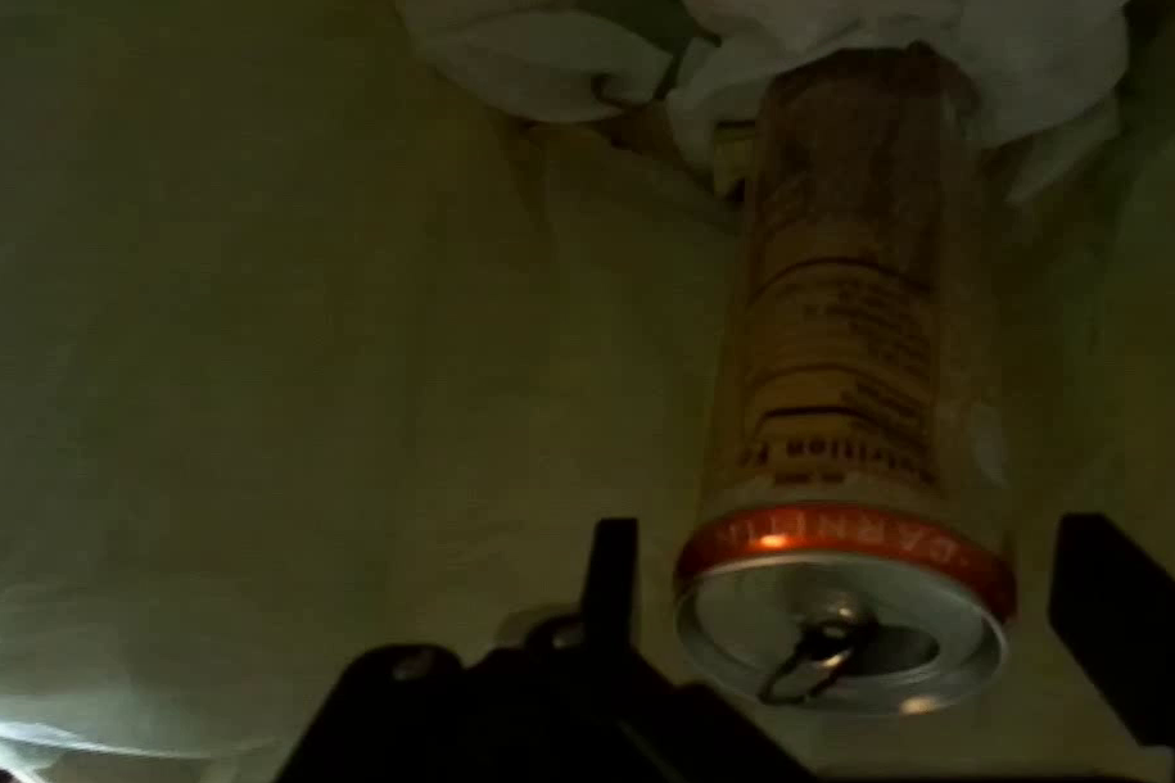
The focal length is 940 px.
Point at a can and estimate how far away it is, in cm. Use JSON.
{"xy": [846, 583], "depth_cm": 13.8}
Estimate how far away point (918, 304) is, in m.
0.160
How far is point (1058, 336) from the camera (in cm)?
22.4
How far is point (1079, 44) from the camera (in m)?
0.208
